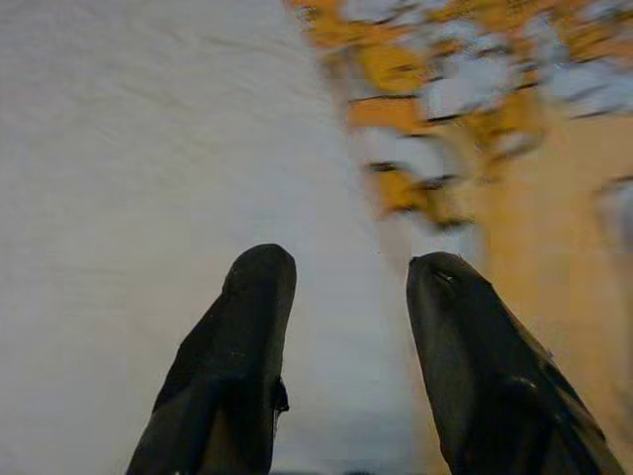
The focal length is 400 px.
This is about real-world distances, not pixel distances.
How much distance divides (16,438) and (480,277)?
326 millimetres

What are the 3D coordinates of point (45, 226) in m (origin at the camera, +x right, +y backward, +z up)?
(-0.269, -0.390, 0.014)

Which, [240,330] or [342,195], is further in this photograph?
[342,195]

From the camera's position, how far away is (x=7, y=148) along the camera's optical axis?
19.36 inches

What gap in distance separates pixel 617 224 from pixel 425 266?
314 millimetres

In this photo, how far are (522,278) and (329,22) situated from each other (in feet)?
1.828

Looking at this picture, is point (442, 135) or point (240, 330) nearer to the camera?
point (240, 330)

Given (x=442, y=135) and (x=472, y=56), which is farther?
(x=472, y=56)

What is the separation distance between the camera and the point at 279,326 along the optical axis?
0.076 meters

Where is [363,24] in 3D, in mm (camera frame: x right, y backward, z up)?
(67, -645, 348)

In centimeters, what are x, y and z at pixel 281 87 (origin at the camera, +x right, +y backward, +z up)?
(-5.6, -55.6, 21.1)

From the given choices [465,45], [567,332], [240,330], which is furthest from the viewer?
[465,45]

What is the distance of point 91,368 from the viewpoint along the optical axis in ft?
0.950

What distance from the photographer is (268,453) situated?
0.073 m

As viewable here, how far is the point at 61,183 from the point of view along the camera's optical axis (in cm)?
43.6

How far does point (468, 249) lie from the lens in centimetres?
33.3

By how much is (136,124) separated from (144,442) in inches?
20.90

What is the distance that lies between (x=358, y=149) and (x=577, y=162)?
0.211 m

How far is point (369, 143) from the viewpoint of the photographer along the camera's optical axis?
0.446 m

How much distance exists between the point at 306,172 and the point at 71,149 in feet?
0.960

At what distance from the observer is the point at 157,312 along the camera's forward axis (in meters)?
0.316

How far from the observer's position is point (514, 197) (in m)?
0.362

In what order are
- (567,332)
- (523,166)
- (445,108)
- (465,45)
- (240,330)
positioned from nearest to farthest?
(240,330) → (567,332) → (523,166) → (445,108) → (465,45)
